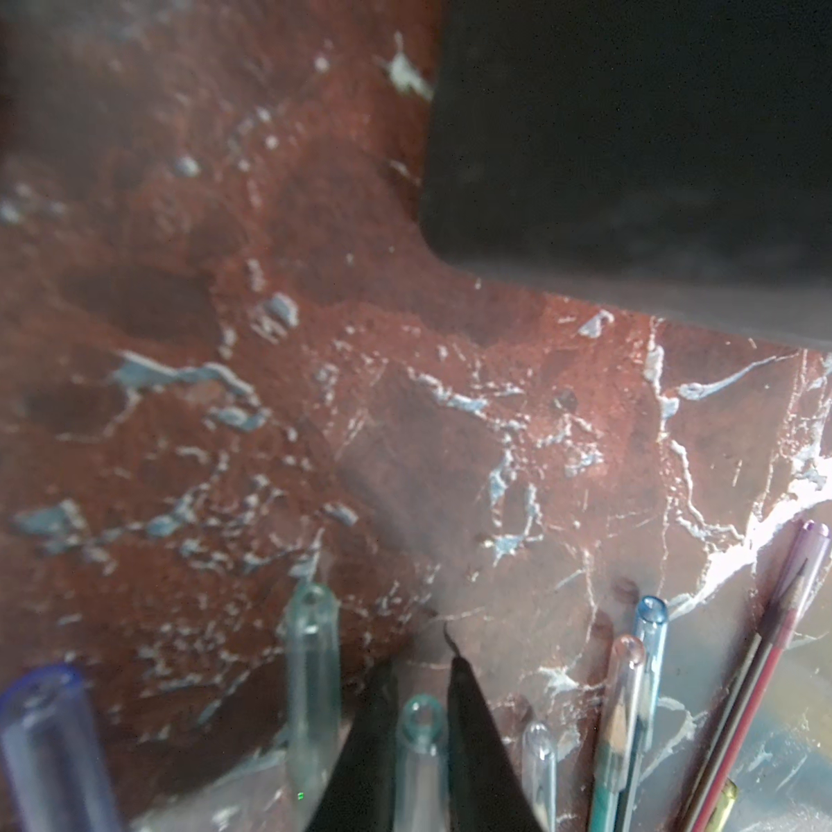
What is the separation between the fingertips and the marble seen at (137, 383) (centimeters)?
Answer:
7.4
